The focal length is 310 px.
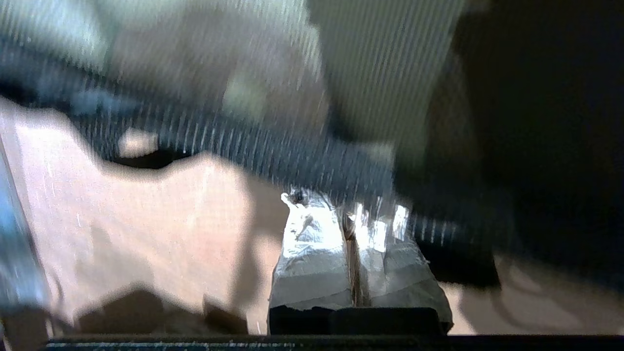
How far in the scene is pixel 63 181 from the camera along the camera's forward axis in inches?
14.86

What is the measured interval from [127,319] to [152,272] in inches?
3.93

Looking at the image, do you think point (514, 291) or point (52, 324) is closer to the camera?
point (514, 291)

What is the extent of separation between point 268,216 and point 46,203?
329mm

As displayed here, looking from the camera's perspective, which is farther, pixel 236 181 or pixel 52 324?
pixel 52 324

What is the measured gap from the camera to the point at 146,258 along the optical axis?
1.192 feet

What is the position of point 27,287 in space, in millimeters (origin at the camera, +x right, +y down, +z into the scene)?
(-420, 161, 456)

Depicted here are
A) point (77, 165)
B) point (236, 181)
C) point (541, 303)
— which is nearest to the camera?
point (541, 303)

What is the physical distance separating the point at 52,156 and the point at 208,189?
8.92 inches

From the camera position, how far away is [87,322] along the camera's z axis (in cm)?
44.5

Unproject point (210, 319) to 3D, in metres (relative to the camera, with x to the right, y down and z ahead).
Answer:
(-0.117, 0.160, 0.354)

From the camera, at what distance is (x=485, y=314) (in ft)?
0.800

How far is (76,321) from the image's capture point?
0.453 meters

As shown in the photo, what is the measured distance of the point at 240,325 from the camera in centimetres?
34.0

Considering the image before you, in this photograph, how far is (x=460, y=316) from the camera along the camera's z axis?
0.253 m

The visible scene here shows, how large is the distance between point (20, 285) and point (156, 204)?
313mm

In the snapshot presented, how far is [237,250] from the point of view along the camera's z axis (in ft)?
1.018

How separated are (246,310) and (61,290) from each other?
1.029 feet

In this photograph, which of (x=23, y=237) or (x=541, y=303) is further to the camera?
(x=23, y=237)

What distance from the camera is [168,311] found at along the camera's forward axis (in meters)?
0.377

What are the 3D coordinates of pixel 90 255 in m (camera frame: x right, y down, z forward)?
(-0.288, 0.101, 0.402)

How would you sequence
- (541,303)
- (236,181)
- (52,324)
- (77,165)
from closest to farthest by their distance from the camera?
(541,303)
(236,181)
(77,165)
(52,324)

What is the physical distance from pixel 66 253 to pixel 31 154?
13.6 cm
